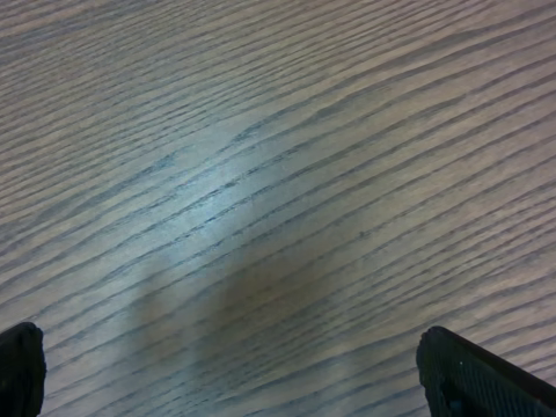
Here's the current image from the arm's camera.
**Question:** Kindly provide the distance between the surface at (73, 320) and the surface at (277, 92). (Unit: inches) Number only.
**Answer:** 6.0

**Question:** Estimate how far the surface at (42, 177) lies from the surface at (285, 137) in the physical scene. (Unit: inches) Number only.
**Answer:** 4.9

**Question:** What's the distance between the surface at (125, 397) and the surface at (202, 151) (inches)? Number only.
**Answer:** 4.9

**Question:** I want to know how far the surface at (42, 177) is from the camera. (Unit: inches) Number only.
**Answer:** 7.0

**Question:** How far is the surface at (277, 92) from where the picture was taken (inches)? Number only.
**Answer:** 7.6

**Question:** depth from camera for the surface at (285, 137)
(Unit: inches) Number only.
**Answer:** 7.5

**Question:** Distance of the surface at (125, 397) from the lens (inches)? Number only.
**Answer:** 6.8

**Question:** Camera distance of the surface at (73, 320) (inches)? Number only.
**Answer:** 6.8

